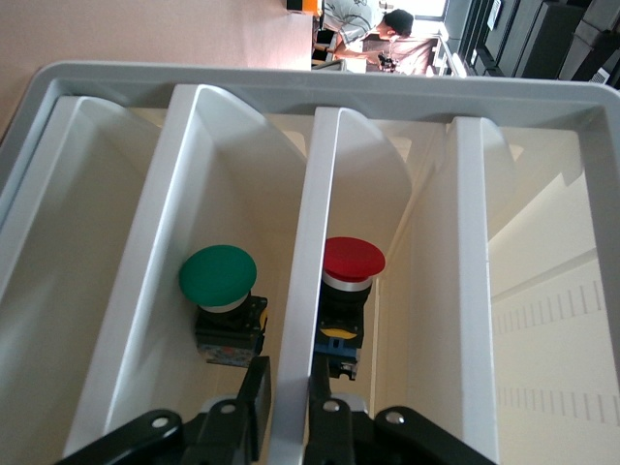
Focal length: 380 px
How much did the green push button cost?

Can't tell from the photo.

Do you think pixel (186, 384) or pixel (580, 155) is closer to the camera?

Pixel (580, 155)

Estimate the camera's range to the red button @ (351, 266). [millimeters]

199 millimetres

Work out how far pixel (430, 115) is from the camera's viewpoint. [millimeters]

184 millimetres

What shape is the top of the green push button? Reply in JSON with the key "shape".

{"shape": "round"}

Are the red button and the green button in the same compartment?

No, they are in separate compartments.

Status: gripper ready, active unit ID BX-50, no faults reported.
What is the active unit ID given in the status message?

BX-50

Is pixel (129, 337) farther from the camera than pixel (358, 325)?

No

